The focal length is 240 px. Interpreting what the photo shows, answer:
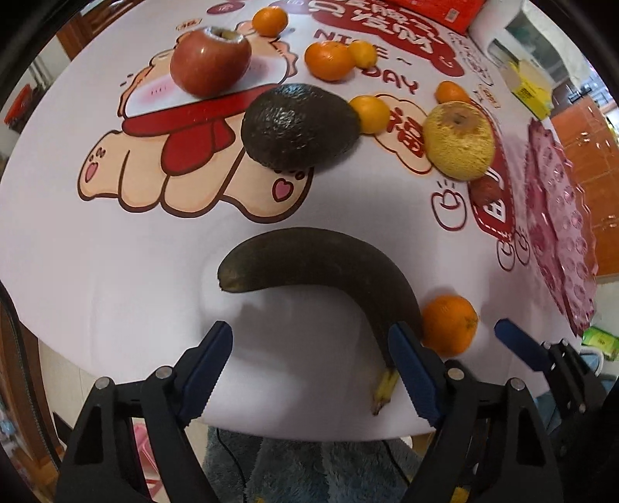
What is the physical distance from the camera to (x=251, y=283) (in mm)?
121

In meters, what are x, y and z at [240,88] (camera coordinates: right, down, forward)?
(-0.057, -0.147, 0.156)

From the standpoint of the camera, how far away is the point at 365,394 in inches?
5.67

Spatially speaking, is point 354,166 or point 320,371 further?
point 354,166

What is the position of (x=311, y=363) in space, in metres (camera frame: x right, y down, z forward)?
(0.002, 0.064, 0.141)

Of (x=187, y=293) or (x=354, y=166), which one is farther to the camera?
(x=354, y=166)

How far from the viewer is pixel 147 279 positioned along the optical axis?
0.130 metres

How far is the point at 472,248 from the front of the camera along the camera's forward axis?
0.173 meters

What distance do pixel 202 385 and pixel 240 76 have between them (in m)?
0.205

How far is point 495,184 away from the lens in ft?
0.515

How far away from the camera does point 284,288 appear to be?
5.65 inches

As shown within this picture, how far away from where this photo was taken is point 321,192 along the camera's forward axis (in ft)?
0.508

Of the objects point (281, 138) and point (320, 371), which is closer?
point (281, 138)

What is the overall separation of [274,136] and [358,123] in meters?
0.065

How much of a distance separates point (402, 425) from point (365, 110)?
0.242m

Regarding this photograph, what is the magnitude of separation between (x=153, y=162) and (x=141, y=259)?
2.85 inches

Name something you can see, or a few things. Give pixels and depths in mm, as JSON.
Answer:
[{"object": "blackened banana", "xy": [321, 267], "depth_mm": 121}]

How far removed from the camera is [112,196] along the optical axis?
0.130m
